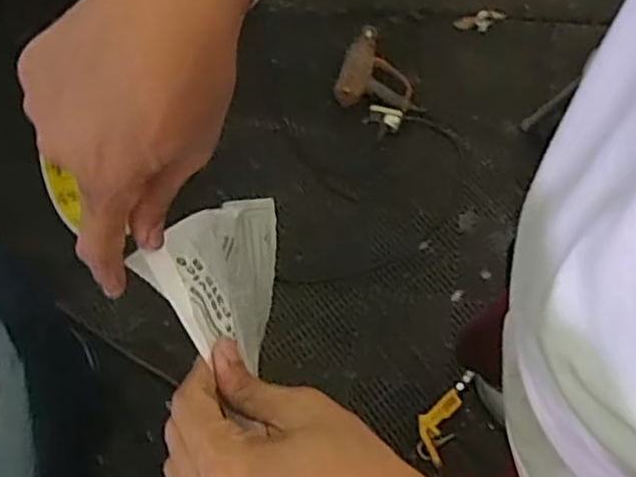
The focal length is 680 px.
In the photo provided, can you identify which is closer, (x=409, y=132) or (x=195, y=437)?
(x=195, y=437)

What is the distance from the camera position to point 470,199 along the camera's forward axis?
158.1cm

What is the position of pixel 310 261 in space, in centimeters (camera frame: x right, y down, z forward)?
(-1.6, 5.2, 156.0)

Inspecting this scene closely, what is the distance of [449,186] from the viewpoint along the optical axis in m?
1.612

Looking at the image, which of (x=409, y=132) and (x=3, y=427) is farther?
(x=409, y=132)

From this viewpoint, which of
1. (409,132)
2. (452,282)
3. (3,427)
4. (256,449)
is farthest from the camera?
(409,132)

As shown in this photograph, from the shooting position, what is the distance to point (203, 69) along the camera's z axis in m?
0.298

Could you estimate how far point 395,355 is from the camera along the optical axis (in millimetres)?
1470

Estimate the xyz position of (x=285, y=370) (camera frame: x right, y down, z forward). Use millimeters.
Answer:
(-68, 281, 1445)

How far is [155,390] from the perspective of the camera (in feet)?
4.690

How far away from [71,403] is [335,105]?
3.022ft

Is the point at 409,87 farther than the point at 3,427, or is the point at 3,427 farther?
the point at 409,87

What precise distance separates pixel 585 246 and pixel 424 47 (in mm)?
1511

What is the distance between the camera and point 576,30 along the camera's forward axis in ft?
5.789

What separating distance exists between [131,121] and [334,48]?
165.9 centimetres

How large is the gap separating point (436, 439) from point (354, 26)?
112.1 centimetres

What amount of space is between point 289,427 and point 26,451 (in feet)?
1.906

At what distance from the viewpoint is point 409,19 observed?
6.010 feet

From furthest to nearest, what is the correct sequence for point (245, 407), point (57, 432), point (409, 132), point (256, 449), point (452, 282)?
point (409, 132), point (452, 282), point (57, 432), point (245, 407), point (256, 449)

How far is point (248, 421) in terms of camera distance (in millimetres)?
356

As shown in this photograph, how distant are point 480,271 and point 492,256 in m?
0.045

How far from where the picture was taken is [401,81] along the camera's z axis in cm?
173.1

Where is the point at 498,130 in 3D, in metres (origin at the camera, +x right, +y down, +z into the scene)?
(0.443, -0.264, 1.669)
